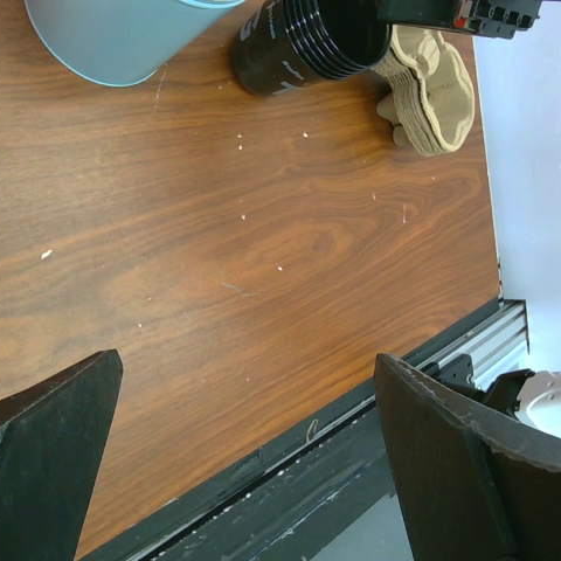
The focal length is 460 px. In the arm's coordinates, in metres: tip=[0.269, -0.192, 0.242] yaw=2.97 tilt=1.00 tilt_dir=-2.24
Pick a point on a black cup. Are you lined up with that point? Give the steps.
Black cup: at (298, 43)
Spot straight below the gripper: (67, 315)
Offset right in the image ≈ 0.138 m
Offset up in the image ≈ 0.201 m
Image right, in the arm's axes = (cos(yaw), sin(yaw)) = (cos(2.97), sin(2.97)) = (-0.985, 0.171)
Image up, in the arm's axes = (-sin(yaw), cos(yaw)) = (-0.171, -0.985)
Move = offset right × image right + offset up × image up = 0.138 × (-0.985, 0.171) + 0.201 × (-0.171, -0.985) = (-0.170, -0.174) m
Target = tip + move = (0.269, -0.192) + (-0.170, -0.174) = (0.099, -0.366) m
Length of the move = √((-0.170)² + (-0.174)²) = 0.243 m
Lined up (within 0.02 m)? 0.243 ≥ 0.02, so no
